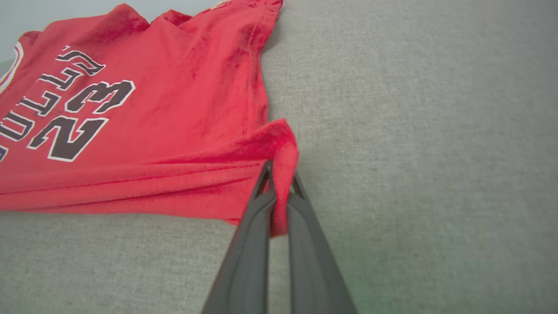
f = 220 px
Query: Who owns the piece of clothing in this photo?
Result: I can't tell who owns it from the photo.
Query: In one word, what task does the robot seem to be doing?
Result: Folding
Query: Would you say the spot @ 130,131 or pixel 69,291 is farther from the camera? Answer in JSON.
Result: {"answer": "spot @ 130,131"}
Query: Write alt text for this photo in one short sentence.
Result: A dark gripper holds the edge of a red sports jersey on a plain grey surface.
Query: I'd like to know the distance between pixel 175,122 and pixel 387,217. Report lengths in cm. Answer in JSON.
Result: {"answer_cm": 16}
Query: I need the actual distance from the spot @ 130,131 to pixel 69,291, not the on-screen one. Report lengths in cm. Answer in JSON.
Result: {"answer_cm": 11}
